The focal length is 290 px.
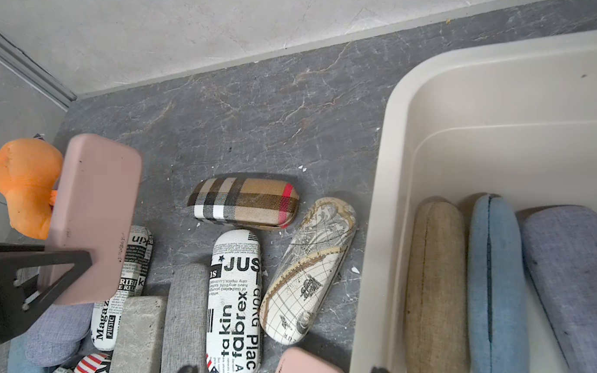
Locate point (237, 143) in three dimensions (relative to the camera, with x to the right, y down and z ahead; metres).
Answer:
(-0.098, -0.061, 0.461)

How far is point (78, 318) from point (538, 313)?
51.5 centimetres

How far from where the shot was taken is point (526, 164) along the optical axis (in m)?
0.235

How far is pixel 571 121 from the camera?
199 millimetres

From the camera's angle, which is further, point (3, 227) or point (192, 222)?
point (3, 227)

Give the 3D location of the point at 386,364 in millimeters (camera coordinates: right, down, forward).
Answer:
(45, 85, 144)

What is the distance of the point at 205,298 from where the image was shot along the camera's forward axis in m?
0.325

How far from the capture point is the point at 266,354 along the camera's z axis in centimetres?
30.6

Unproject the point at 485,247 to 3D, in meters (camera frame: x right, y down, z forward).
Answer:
(0.145, 0.045, 0.230)

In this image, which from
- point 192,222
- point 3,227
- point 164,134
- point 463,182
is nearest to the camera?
point 463,182

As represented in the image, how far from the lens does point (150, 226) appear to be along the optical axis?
0.447 metres

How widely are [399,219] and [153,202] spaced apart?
0.424 metres

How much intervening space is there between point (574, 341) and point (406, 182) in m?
0.170

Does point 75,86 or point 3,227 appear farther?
point 75,86

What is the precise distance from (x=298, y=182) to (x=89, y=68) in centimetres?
59.9

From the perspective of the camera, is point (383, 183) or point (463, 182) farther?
point (463, 182)

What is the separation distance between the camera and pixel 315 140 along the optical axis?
413mm

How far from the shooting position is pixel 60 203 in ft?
0.905

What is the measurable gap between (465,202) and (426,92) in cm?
13.4

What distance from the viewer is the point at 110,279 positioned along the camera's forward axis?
306 mm

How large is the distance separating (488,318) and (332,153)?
0.796 ft

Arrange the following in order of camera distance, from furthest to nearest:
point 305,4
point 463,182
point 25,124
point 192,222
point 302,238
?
point 25,124 → point 305,4 → point 192,222 → point 302,238 → point 463,182

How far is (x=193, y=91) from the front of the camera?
1.829 feet
